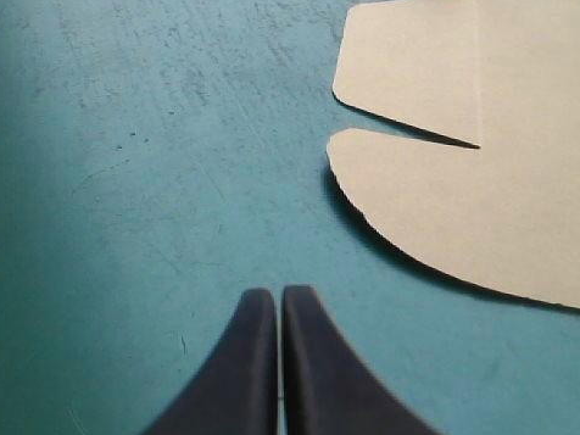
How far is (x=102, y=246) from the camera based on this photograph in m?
0.326

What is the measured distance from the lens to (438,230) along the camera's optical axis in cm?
34.4

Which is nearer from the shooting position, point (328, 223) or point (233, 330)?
point (233, 330)

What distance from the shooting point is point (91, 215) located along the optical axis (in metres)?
0.339

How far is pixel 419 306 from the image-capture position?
0.314 meters

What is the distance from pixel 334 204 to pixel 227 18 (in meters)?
0.198

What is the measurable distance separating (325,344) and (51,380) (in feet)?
0.743

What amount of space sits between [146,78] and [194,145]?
0.075 metres

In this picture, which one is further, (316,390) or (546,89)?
(546,89)

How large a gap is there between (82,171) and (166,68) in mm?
107

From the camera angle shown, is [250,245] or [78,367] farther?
[250,245]

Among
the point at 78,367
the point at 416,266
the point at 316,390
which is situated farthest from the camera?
the point at 416,266

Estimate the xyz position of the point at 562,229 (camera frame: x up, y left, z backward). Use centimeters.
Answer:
(-0.6, -15.4, -34.9)

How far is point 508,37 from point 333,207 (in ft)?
0.736

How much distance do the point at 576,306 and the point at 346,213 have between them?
4.99 inches

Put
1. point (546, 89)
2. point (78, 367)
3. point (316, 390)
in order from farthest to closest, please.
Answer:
point (546, 89) > point (78, 367) > point (316, 390)

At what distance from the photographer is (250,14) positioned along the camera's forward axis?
0.466 meters

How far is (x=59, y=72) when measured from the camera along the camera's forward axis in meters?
0.412

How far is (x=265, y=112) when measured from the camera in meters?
0.397

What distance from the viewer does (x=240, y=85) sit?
0.413m

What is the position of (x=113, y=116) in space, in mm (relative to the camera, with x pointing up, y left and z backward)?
(66, 115, -388)

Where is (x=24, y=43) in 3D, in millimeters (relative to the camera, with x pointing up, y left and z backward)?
(128, 194, -431)

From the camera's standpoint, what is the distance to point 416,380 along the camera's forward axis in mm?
291
